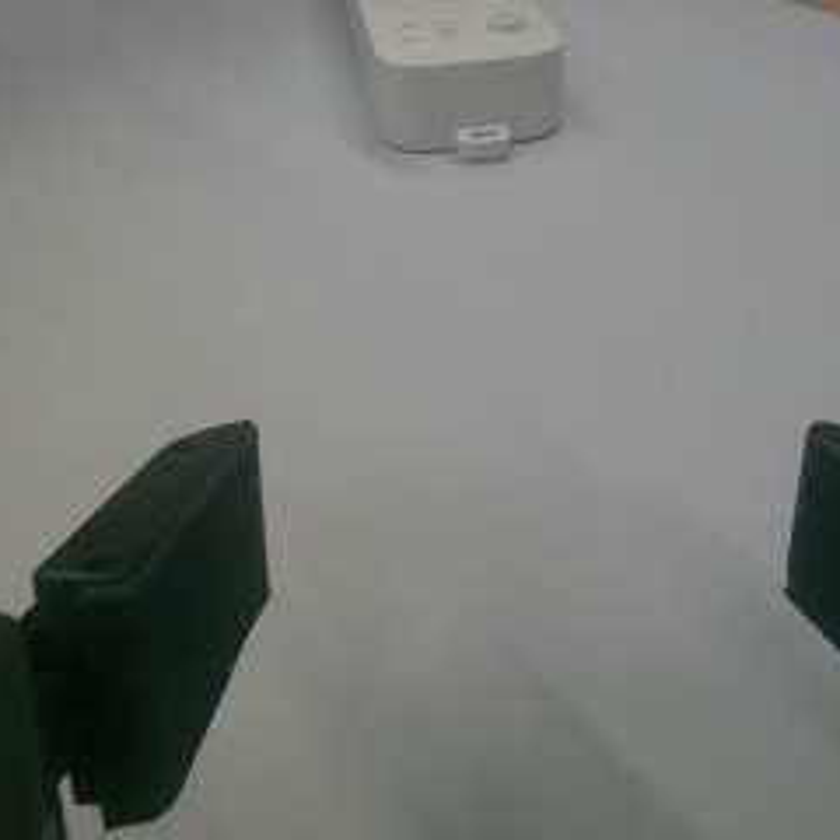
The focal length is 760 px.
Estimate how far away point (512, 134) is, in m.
0.274
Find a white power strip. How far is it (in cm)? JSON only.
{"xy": [463, 57], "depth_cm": 25.6}
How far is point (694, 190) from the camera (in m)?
0.256
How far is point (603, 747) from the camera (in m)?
0.129
